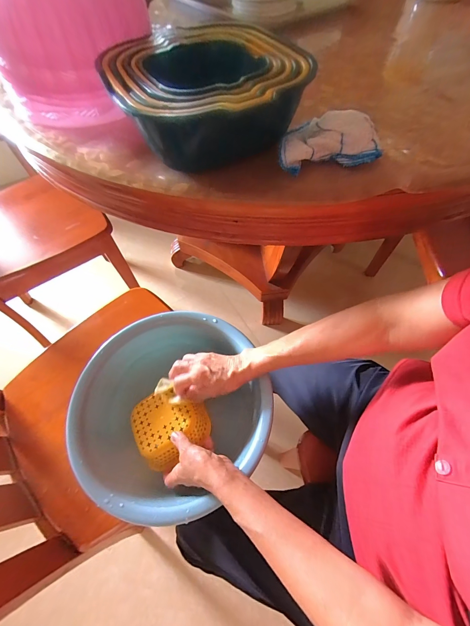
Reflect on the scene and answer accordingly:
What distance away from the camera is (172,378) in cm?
46.6

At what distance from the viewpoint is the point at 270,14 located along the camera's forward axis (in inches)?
23.54

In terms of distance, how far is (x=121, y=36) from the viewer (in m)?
0.372

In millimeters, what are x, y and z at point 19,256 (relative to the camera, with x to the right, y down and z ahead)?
(-1531, -404, 1919)

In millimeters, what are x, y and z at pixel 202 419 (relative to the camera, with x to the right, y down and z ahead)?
(-54, 180, 457)

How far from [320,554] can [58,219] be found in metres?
0.983

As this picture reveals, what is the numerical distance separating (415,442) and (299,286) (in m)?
1.055

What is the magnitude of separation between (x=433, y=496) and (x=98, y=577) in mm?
930

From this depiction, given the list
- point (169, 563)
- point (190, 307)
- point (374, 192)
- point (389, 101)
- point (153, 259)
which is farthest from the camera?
point (153, 259)

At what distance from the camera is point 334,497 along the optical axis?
0.399 metres

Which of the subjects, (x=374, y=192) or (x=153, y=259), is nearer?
(x=374, y=192)

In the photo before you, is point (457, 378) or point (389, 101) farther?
point (389, 101)

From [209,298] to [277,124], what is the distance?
870 millimetres

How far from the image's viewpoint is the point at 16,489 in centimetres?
46.7

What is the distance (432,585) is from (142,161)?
1.783 ft

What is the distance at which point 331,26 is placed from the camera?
0.666 meters

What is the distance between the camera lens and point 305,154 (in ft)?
1.096

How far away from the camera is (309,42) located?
651 mm

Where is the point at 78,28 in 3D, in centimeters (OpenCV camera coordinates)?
(-19.9, -36.4, 34.4)

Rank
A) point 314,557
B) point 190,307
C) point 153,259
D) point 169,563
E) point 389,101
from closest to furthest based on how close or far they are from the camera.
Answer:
point 314,557 → point 389,101 → point 169,563 → point 190,307 → point 153,259

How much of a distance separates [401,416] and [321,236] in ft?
0.804

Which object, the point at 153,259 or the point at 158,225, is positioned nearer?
the point at 158,225

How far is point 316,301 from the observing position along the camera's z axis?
1.350 metres
